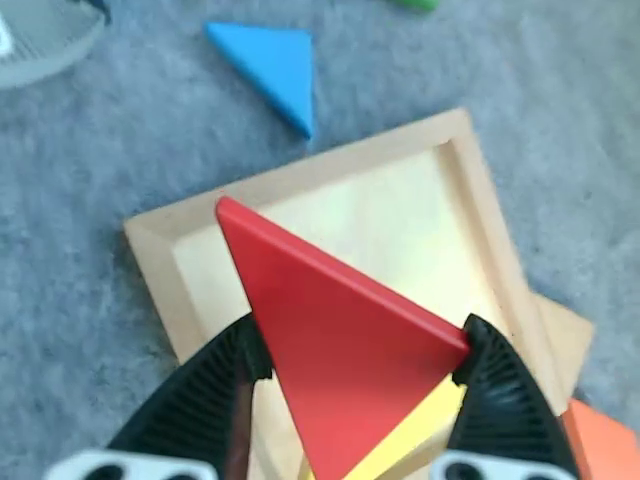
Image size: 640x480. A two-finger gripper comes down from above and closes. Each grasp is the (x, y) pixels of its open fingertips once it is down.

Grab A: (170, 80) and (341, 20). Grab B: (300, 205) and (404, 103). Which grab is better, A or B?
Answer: A

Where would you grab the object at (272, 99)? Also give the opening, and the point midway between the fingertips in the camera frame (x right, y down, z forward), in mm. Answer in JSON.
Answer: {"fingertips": [[250, 126], [296, 20]], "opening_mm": 41, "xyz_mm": [-19, -56, 150]}

